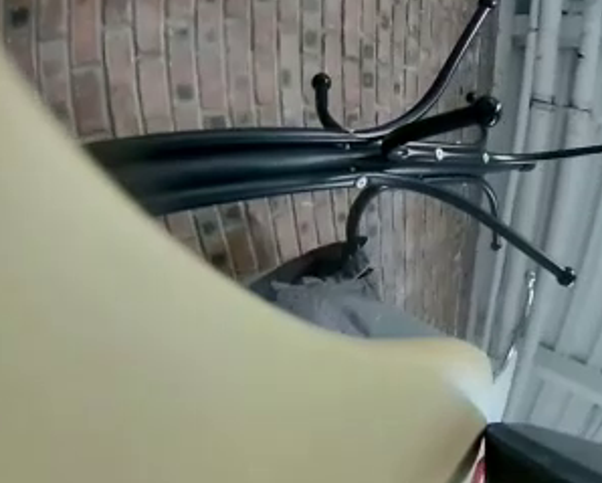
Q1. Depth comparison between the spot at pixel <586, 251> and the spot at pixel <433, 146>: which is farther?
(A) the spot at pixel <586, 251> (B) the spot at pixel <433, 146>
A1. (A)

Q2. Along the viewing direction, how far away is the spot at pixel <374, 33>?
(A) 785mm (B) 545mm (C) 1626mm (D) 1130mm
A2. (A)

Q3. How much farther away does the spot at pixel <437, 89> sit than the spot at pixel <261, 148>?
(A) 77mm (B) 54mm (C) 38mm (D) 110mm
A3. (B)

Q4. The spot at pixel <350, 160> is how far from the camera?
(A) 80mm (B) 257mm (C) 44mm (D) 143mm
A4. (B)

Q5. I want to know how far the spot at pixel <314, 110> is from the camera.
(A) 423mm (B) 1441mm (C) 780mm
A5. (C)

